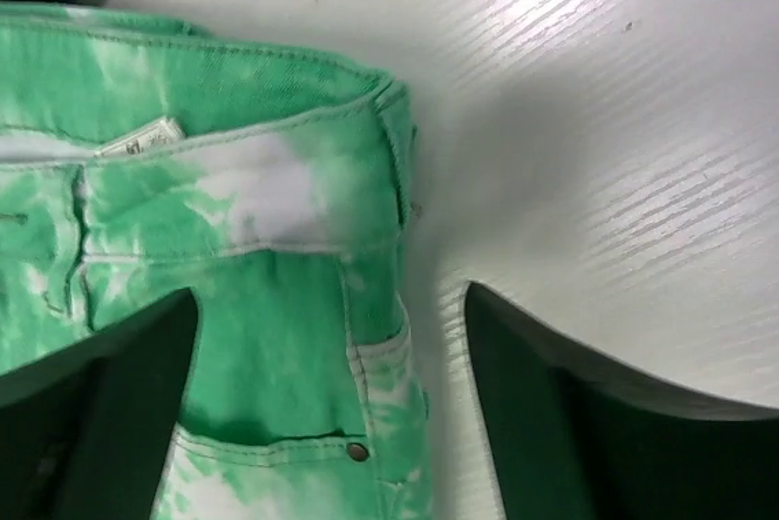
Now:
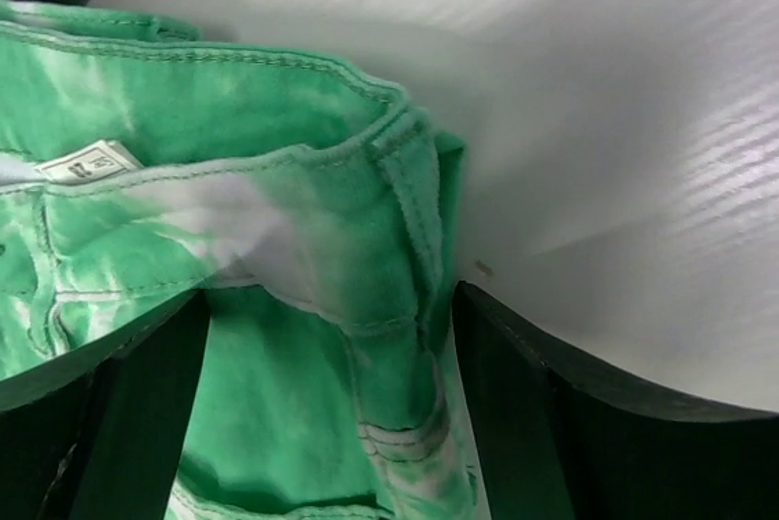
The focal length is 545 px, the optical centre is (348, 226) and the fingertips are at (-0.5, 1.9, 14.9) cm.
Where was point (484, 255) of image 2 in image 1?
[417, 197]
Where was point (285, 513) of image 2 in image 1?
[267, 445]
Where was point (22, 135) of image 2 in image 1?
[60, 115]
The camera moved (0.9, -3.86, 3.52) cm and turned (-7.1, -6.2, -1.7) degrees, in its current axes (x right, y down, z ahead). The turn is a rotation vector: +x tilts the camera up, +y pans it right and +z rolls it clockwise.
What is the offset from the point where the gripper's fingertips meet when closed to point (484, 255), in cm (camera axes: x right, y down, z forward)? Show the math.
Match in image 1: (417, 197)
Lens distortion: small
Corrected for the turn = (417, 197) rotated by (7.1, 6.2, 1.7) degrees = (481, 130)
Disparity in y = 130 − 255 = -125 px
Pixels from centre = 130 − 226 = -96 px
Depth = (focal length × move down − pixels from centre × move ahead) ÷ disparity = (545 × (-3.86) − (-96) × 3.52) ÷ (-125) = (-2103.7 − (-337.92)) ÷ (-125) = -1765.78 ÷ (-125) = 14.1 cm
Right of the camera = (x − centre x) × depth ÷ focal length = (484 − 348) × 14.1 ÷ 545 = 3.5 cm
Down from the camera = (y − centre y) × depth ÷ focal length = (255 − 226) × 14.1 ÷ 545 = 0.8 cm
Offset = (right, down, depth) − fingertips = (3.5, 0.8, 14.1) − (-0.5, 1.9, 14.9) = (4.0, -1.1, -0.8) cm
Between the fingers? maybe
